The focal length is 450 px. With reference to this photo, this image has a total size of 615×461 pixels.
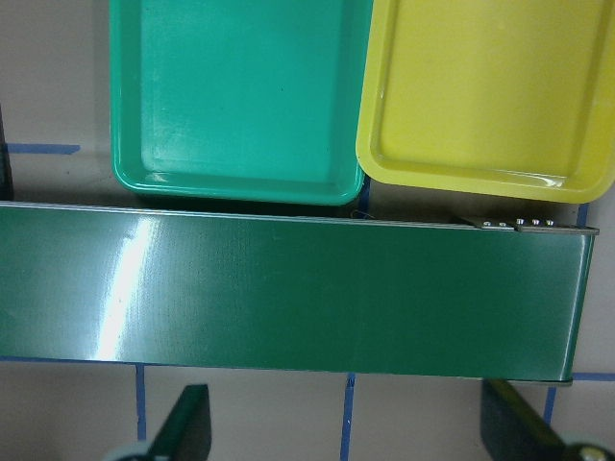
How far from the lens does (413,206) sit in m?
0.48

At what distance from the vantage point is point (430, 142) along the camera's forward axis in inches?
18.21

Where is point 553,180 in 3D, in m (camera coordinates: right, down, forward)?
(0.256, -0.053, 0.467)

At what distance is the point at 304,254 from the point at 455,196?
7.14 inches

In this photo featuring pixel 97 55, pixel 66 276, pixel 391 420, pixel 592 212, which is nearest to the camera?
pixel 66 276

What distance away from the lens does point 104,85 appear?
0.45 meters

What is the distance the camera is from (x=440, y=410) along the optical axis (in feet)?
1.72

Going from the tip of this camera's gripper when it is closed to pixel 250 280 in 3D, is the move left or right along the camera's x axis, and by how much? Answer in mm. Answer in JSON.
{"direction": "left", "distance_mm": 67}

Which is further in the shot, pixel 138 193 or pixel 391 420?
pixel 391 420

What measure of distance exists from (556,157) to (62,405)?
619 millimetres

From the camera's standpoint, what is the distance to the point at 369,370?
436 mm

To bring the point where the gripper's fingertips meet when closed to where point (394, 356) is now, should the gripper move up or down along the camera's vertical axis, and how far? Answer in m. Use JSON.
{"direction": "down", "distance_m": 0.065}

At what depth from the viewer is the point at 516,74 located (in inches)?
17.69

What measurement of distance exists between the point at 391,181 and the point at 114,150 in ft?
0.90

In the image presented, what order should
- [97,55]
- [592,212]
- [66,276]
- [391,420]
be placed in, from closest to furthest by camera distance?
[66,276], [97,55], [592,212], [391,420]

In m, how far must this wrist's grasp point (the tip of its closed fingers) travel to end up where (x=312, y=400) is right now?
0.39

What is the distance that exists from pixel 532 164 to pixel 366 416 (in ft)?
1.11

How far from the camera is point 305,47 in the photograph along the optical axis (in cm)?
44.3

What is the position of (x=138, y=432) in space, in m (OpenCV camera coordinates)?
(-0.203, 0.241, 0.531)

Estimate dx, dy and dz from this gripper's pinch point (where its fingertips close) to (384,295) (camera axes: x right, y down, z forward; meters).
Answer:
(0.059, 0.004, 0.263)

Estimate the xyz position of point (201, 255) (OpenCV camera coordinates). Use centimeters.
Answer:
(-10.0, 2.4, 41.5)

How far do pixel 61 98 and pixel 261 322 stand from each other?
0.30m

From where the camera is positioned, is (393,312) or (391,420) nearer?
(393,312)

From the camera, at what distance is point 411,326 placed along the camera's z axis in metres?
0.43

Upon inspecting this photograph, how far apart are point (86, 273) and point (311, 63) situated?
0.974 ft

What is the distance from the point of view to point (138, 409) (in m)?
0.52

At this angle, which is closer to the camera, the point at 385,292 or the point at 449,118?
the point at 385,292
